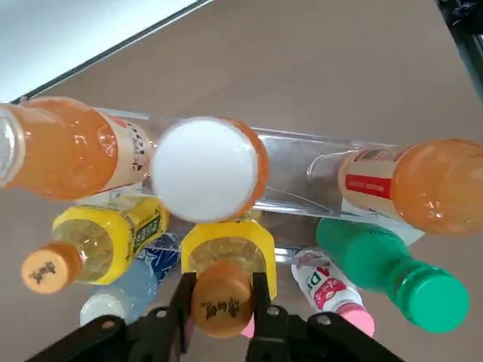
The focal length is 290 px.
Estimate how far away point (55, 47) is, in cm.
46.5
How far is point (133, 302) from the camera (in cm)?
29.1
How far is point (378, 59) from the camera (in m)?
0.485
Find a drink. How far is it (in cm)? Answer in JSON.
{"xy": [426, 185], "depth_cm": 18.0}
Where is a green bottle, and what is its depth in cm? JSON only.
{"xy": [373, 256], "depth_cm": 26.2}
